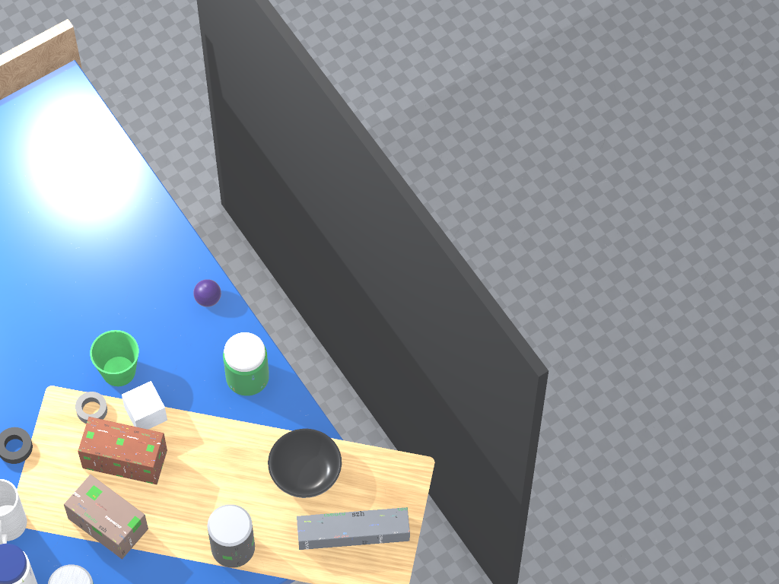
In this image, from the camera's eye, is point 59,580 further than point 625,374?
No

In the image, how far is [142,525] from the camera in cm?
415.3

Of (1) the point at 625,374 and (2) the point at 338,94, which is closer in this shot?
(2) the point at 338,94

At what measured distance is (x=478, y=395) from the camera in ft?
14.522

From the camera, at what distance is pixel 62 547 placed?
4178 millimetres

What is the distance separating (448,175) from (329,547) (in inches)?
59.33

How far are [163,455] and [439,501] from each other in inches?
39.87

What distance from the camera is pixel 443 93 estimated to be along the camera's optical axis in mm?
5590

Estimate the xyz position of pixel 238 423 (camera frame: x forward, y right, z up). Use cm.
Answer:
(428.0, -26.1, -22.8)

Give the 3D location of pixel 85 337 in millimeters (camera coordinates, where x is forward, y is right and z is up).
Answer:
(4353, -534, -80)

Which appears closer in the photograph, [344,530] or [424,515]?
[344,530]

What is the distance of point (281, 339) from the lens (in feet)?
17.437

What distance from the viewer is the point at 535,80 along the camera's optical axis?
5.606m

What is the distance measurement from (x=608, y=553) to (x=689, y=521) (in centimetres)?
18.5

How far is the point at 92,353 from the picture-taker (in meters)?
4.255

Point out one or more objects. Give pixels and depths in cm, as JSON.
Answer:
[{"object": "can", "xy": [231, 535], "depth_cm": 407.1}]

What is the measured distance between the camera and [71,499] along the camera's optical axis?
4.143 metres

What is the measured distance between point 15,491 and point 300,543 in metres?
0.482
